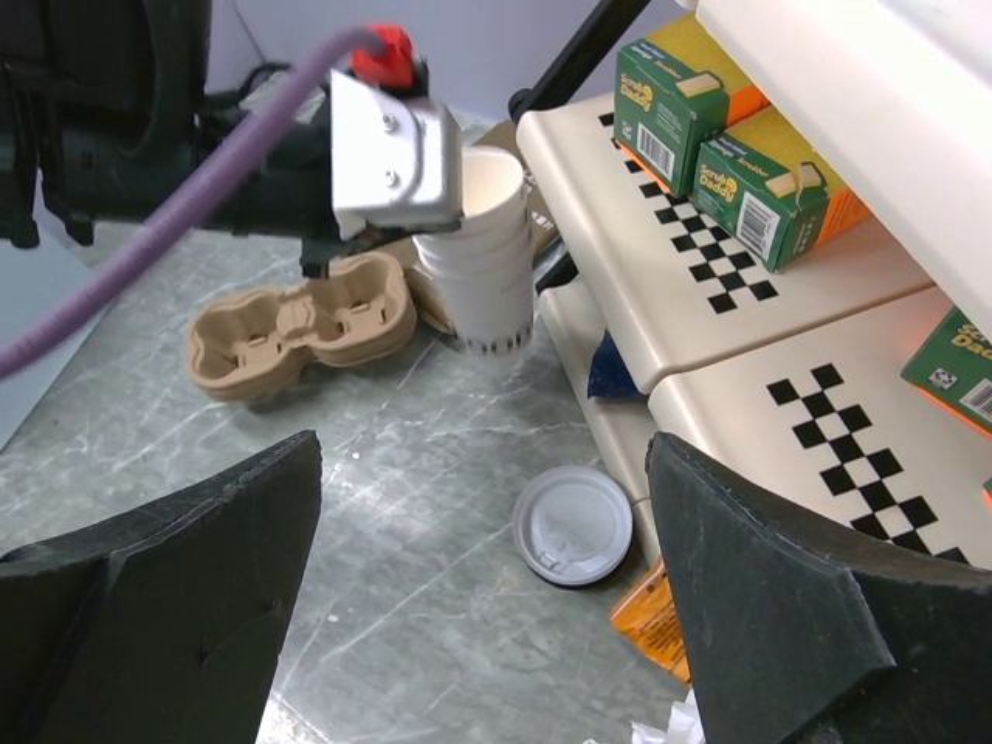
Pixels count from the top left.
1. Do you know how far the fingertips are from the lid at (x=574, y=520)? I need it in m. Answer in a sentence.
The straight-line distance between the gripper tips and the lid at (x=574, y=520) is 0.35 m.
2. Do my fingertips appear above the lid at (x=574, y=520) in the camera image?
Yes.
